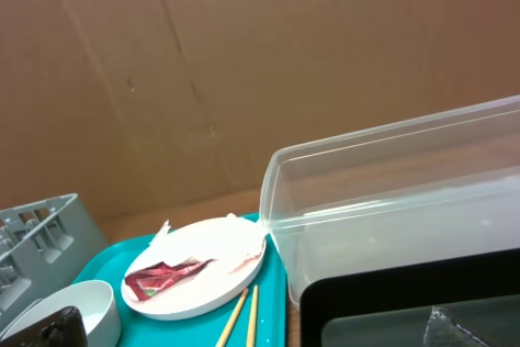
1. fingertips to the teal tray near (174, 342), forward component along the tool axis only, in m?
0.188 metres in the pointing direction.
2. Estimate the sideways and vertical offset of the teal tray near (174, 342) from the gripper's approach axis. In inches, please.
Move 3.1 inches to the left and 8.1 inches down.
